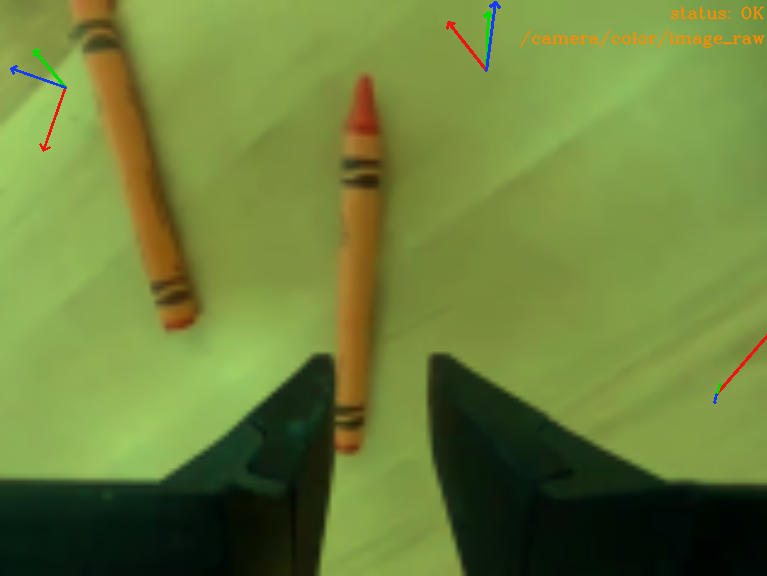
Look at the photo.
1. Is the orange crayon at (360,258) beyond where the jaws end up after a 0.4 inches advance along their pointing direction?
yes
